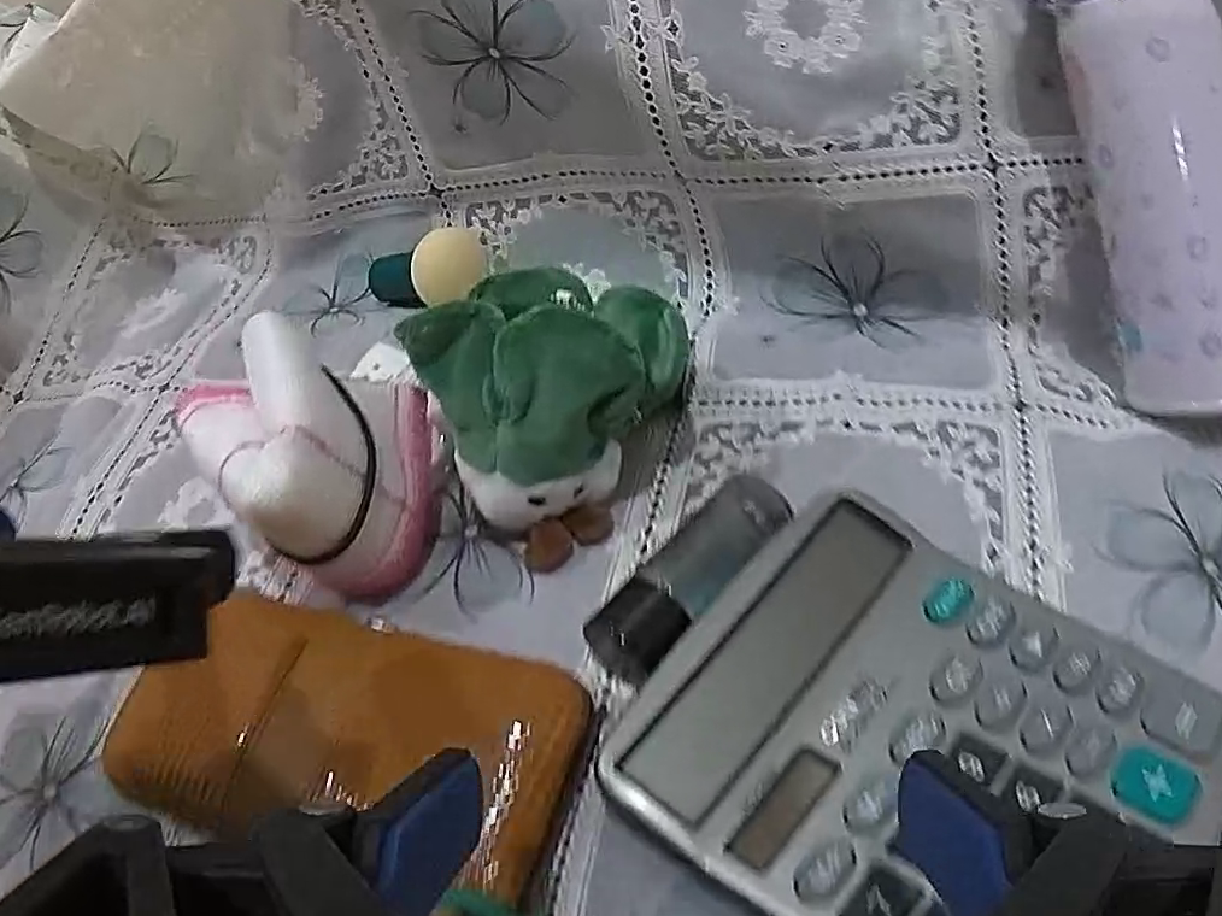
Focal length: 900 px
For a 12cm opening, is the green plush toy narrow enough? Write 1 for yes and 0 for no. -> 1
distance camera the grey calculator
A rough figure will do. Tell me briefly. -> Estimated at 24cm.
